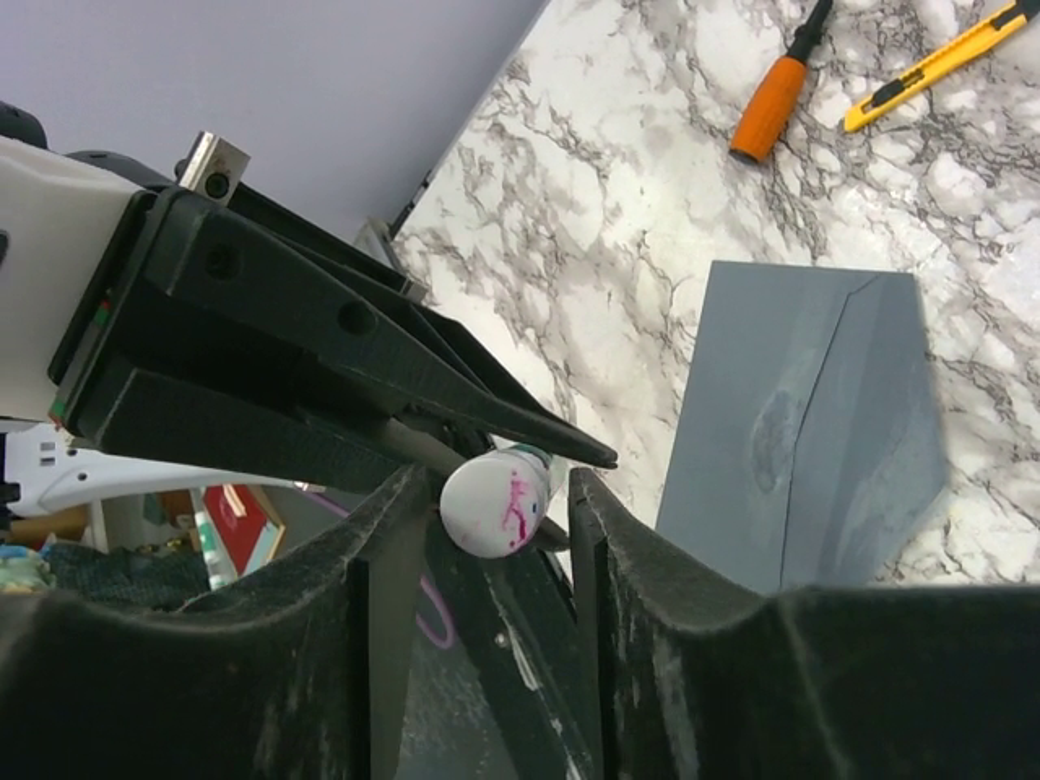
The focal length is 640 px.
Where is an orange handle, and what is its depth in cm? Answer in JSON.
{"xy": [774, 101], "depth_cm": 40.0}
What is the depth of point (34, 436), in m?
0.416
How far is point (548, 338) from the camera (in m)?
0.541
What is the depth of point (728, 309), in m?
0.432
